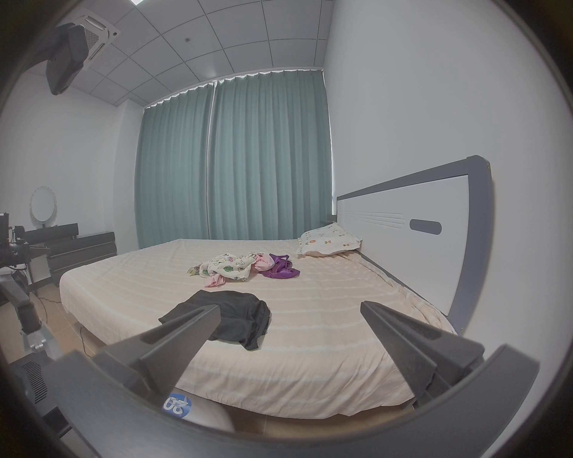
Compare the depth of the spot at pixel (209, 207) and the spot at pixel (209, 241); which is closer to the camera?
The spot at pixel (209, 241).
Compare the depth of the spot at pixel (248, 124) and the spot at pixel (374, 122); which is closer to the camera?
The spot at pixel (374, 122).
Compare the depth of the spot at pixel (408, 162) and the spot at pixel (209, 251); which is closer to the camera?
The spot at pixel (408, 162).
